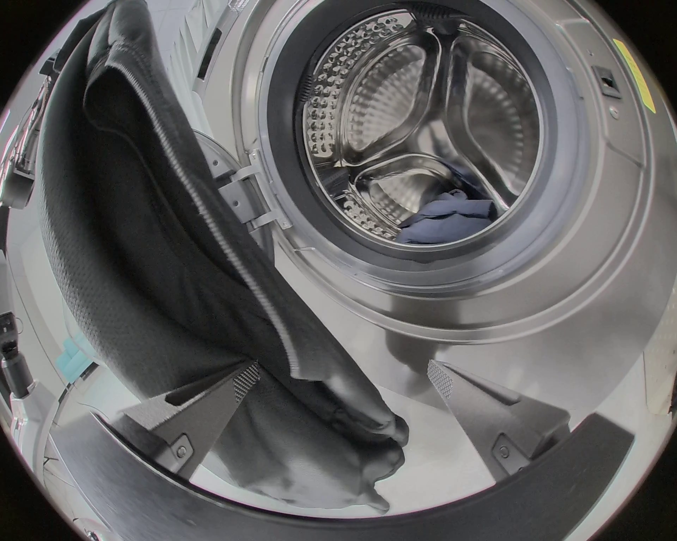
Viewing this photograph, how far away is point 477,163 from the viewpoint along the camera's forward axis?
10.87 inches

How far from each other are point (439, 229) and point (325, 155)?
1.115 ft

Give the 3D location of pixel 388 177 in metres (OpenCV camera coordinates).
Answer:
(0.124, -0.235, 0.430)

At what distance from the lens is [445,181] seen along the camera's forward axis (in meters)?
0.343

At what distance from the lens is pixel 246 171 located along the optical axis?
0.769ft

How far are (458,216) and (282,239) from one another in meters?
0.296

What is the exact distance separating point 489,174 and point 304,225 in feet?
1.211

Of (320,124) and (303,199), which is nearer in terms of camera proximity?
(303,199)

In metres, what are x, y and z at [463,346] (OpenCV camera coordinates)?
(0.140, 0.087, 0.174)

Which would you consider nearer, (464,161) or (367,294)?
(367,294)

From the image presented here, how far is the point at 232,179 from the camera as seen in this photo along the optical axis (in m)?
0.224

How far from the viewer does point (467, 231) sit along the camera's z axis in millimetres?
234

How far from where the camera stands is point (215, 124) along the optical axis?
0.240 m

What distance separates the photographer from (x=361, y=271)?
224mm

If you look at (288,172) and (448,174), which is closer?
(288,172)

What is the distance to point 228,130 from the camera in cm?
23.0

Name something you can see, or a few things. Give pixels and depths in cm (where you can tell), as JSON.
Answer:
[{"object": "garment", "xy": [176, 283]}, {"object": "drum", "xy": [422, 134], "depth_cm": 30.5}]

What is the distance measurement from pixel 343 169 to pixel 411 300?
398 millimetres
